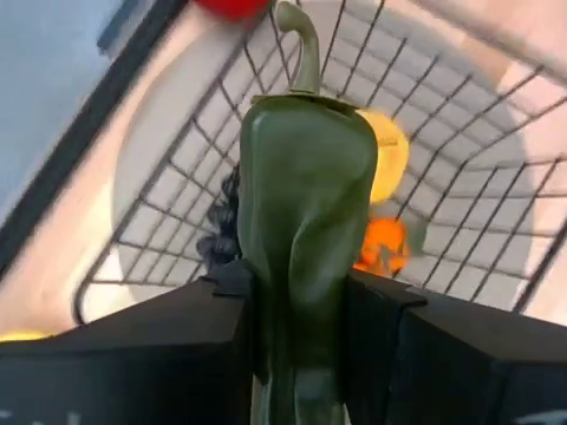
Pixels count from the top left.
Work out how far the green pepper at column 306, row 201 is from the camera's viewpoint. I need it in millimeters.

About 85 mm.

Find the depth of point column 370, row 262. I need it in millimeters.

About 305 mm.

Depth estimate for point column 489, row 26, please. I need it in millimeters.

About 338 mm.

